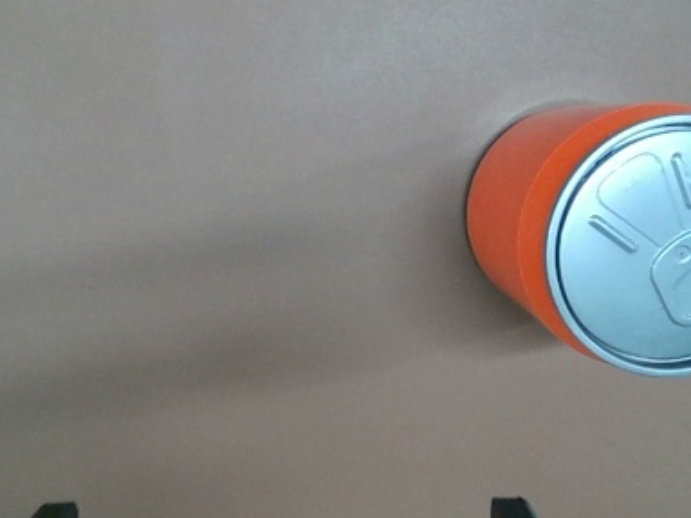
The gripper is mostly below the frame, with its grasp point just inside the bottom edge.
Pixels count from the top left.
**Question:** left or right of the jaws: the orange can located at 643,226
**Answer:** Right!

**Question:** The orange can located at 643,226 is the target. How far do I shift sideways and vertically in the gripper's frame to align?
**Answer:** Move the gripper 8.0 in to the right and 1.8 in up.

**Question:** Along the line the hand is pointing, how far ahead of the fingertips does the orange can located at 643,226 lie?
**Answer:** 10.6 in or so.

